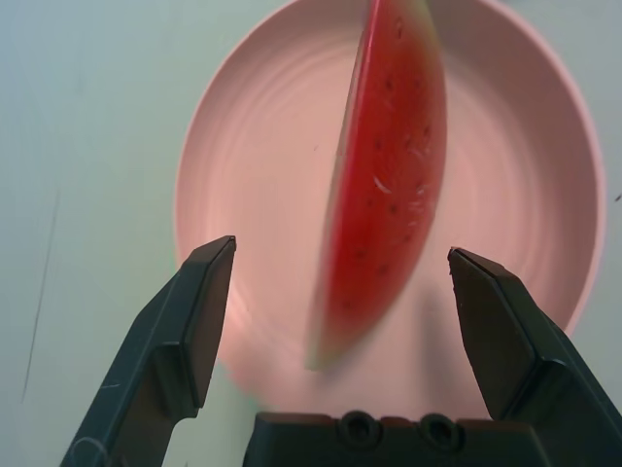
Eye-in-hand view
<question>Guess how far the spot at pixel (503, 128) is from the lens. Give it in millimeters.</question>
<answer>144 millimeters.</answer>
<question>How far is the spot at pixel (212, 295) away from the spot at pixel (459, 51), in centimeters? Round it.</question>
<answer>13 centimeters.</answer>
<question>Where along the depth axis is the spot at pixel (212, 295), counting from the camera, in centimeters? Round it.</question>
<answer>10 centimeters.</answer>
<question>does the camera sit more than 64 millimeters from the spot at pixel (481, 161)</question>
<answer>Yes.</answer>
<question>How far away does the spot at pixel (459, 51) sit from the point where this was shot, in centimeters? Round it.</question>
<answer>15 centimeters.</answer>
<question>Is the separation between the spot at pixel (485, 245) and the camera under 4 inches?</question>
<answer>No.</answer>
